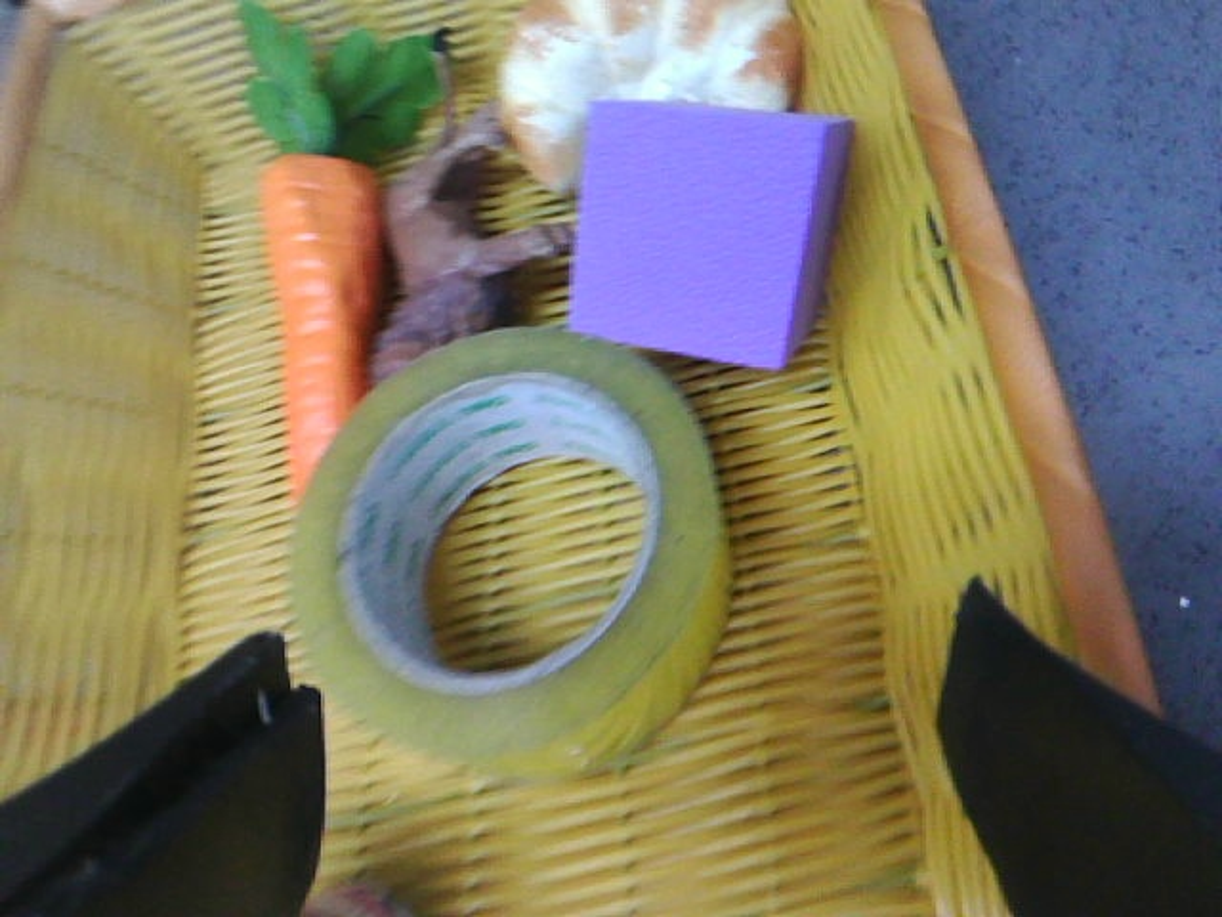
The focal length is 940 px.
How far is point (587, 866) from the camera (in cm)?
24.4
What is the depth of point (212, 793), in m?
0.091
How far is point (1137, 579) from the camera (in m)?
0.251
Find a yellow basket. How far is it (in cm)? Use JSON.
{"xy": [955, 325], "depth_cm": 22.3}
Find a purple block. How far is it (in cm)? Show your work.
Location: (707, 230)
Endpoints: (696, 358), (721, 107)
Apparent size = √((721 - 696)² + (358 - 107)²) = 252 px
True size ≈ 6.1 cm
Depth = focal length × true size / apparent size = 940 × 6.1 / 252 = 22.8 cm
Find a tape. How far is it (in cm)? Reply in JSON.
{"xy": [512, 545], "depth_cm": 28.9}
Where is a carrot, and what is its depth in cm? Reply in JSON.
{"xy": [321, 287], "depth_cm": 29.8}
